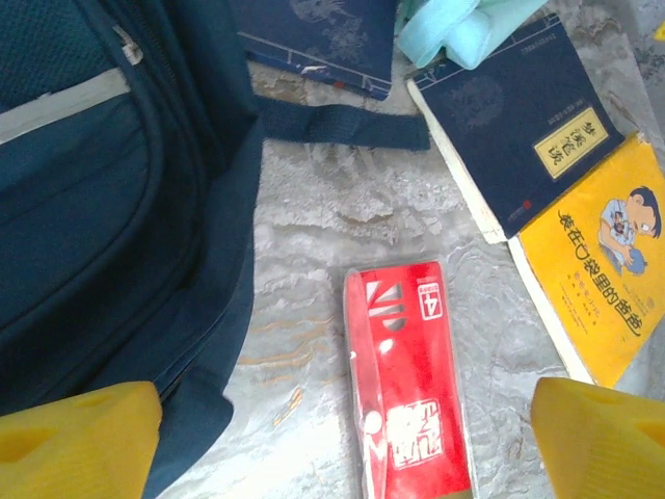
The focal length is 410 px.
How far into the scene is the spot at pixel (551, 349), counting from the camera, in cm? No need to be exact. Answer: about 32 centimetres
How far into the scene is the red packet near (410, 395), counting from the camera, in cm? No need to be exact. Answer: about 25 centimetres
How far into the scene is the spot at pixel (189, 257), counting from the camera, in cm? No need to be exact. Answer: about 16 centimetres
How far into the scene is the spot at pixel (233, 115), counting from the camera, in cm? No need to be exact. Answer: about 16 centimetres
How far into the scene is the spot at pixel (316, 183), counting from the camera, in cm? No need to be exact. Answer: about 24 centimetres
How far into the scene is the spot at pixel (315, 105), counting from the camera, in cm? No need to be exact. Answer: about 25 centimetres
